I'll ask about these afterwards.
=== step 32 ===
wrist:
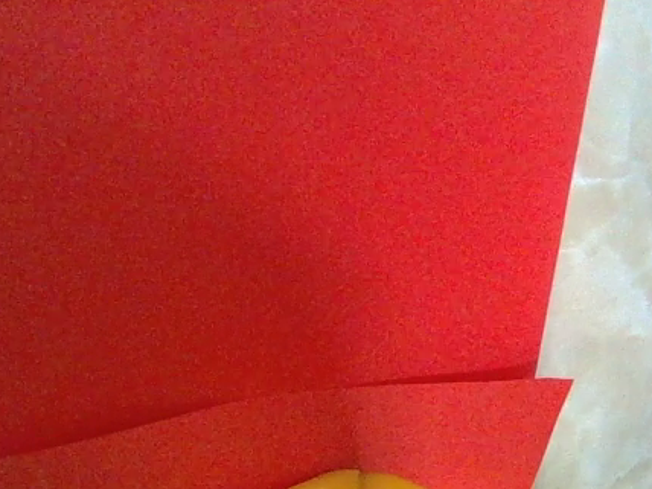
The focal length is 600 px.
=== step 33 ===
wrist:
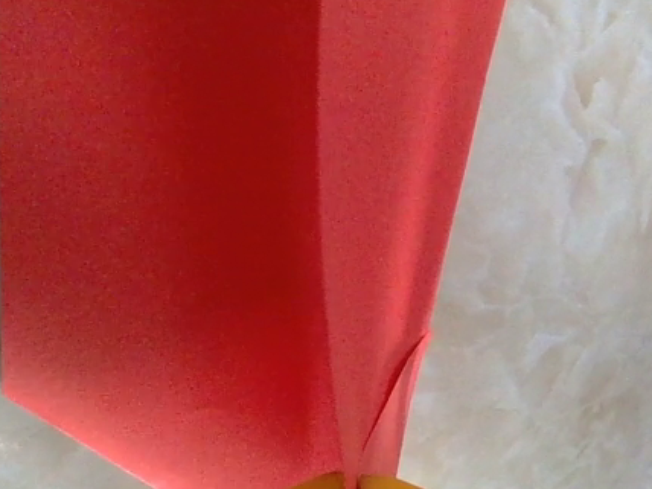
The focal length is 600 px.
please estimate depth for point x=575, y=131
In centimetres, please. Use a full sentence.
The photo places point x=575, y=131 at a depth of 16.6 centimeters.

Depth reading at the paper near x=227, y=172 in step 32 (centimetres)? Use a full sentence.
Judging by eye, the paper near x=227, y=172 in step 32 is 7.4 centimeters from the camera.

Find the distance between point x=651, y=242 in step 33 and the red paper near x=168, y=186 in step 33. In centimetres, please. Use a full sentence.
The direct distance between point x=651, y=242 in step 33 and the red paper near x=168, y=186 in step 33 works out to 18.9 centimeters.

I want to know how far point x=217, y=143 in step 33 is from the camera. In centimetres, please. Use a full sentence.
Relative to the camera, point x=217, y=143 in step 33 sits at a depth of 10.0 centimeters.

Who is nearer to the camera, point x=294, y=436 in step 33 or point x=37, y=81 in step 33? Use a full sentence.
Weighing point x=294, y=436 in step 33 against point x=37, y=81 in step 33 for camera distance, the nearer is point x=37, y=81 in step 33.

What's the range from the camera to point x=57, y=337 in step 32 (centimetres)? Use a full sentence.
The distance between the lens and point x=57, y=337 in step 32 is 6.6 centimeters.

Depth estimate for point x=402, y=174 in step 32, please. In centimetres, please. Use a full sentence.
Along the camera's viewing axis, point x=402, y=174 in step 32 is 8.9 centimeters out.

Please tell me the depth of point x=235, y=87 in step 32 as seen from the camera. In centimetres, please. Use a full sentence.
Looking through the camera, point x=235, y=87 in step 32 is about 7.3 centimeters away.

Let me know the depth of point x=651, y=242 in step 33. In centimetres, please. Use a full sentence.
Point x=651, y=242 in step 33 is at a depth of 21.8 centimeters.

